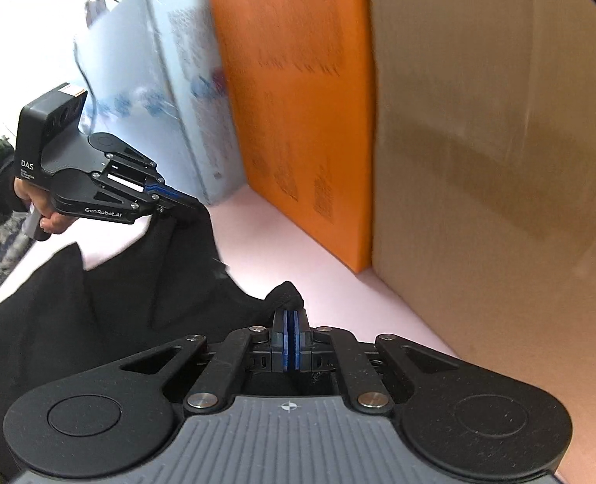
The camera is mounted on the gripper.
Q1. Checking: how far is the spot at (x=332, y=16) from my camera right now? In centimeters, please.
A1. Around 12.7 cm.

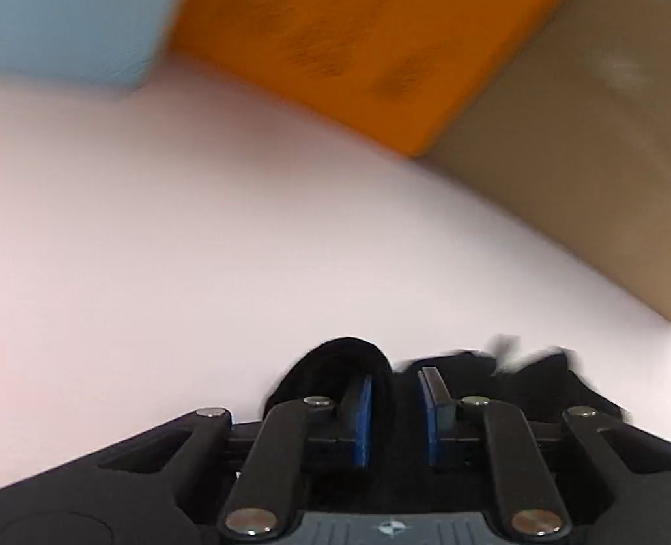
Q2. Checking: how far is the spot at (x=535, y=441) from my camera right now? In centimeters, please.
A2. Around 8.0 cm.

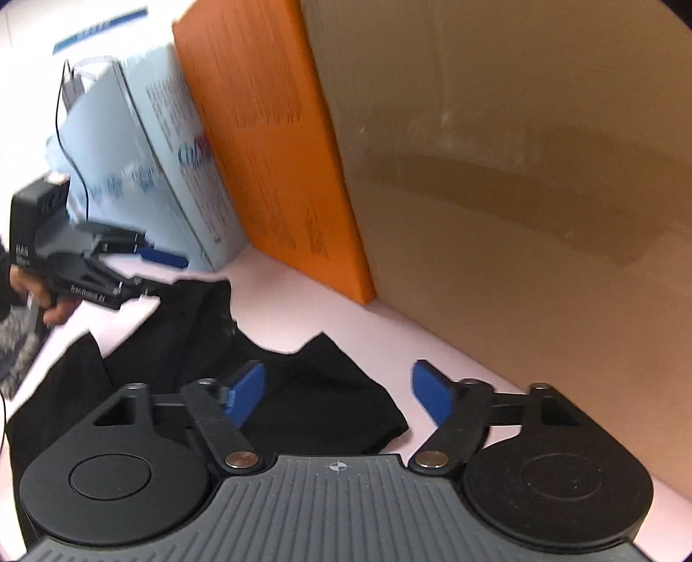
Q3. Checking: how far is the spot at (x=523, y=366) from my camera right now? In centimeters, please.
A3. Around 16.4 cm.

